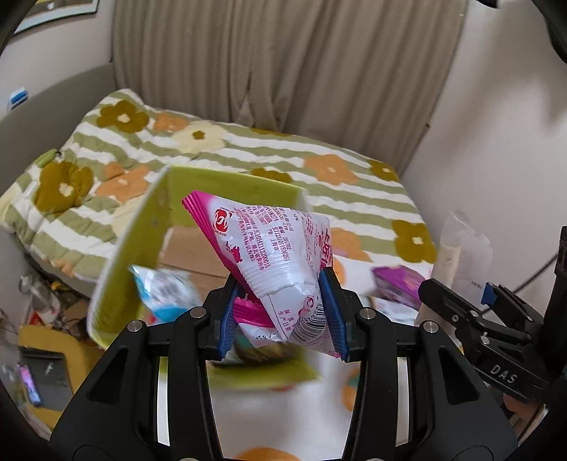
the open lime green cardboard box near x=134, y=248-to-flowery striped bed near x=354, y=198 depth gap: 27.7 inches
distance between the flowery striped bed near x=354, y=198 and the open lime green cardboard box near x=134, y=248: 34.8 inches
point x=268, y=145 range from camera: 42.3 inches
